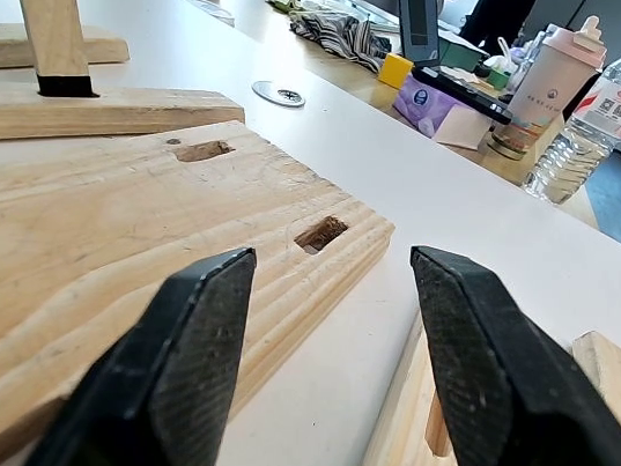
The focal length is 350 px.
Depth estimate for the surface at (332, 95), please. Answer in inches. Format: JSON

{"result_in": 16.7}

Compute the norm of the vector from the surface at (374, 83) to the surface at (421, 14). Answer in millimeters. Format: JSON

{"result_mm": 311}

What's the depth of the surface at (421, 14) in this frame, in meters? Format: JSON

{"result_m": 0.790}

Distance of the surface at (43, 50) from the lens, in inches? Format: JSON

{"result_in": 8.2}

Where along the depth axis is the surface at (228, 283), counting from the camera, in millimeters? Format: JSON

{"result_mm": 82}

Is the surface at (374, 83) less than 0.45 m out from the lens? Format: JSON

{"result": false}

